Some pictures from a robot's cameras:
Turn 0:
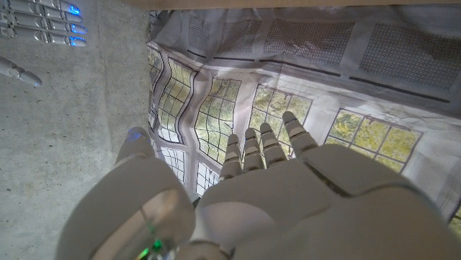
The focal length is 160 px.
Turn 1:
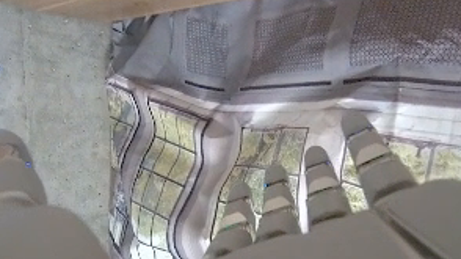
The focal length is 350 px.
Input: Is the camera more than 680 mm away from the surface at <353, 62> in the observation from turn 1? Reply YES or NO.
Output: NO
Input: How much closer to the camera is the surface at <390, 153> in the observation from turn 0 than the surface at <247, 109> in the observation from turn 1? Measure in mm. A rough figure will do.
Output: 291 mm
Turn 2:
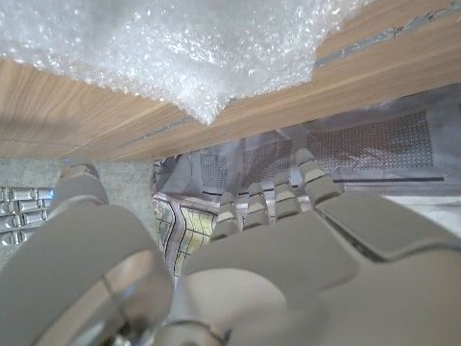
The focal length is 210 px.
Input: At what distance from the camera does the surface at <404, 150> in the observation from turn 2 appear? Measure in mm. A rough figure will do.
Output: ~396 mm
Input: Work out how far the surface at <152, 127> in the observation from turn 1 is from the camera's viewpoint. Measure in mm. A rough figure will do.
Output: ~819 mm
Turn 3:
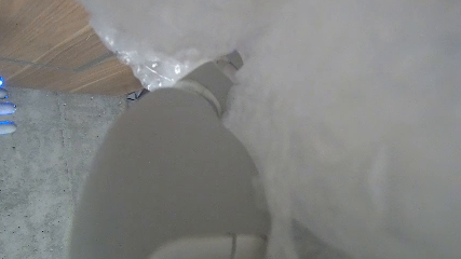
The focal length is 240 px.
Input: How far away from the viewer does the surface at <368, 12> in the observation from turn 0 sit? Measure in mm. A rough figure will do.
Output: ~376 mm
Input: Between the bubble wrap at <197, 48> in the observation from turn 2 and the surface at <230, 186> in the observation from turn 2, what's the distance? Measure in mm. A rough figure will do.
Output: ~517 mm
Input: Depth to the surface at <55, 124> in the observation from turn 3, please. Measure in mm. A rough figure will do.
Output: ~758 mm
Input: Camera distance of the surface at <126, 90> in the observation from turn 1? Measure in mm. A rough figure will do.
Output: ~850 mm
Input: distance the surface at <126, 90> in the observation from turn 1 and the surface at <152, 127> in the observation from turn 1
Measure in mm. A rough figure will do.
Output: ~114 mm
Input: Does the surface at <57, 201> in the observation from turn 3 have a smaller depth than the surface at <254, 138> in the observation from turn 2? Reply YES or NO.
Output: NO
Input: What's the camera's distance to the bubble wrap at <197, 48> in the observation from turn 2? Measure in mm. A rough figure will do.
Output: ~185 mm
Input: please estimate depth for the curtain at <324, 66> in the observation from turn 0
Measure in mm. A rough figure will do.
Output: ~409 mm
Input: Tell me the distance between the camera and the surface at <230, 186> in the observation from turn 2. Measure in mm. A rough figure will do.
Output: ~683 mm
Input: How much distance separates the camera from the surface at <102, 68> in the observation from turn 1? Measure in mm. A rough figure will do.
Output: ~949 mm
